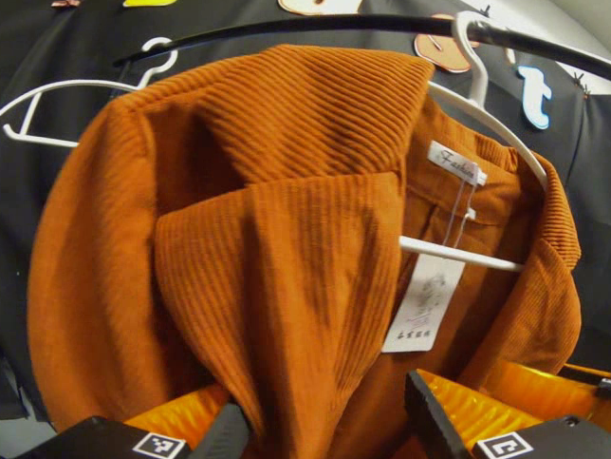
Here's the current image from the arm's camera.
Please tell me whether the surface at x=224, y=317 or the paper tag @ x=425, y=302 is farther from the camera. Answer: paper tag @ x=425, y=302
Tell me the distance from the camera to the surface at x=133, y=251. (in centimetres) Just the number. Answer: 10.6
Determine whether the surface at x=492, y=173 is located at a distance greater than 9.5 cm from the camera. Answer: yes
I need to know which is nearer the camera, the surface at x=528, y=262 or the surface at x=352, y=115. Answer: surface at x=352, y=115
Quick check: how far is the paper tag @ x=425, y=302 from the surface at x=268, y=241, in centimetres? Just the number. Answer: 12.7
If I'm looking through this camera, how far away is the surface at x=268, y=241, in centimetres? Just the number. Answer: 9.7
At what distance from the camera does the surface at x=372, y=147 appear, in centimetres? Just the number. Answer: 9.9
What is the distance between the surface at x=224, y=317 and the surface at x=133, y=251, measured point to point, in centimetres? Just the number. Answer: 4.7
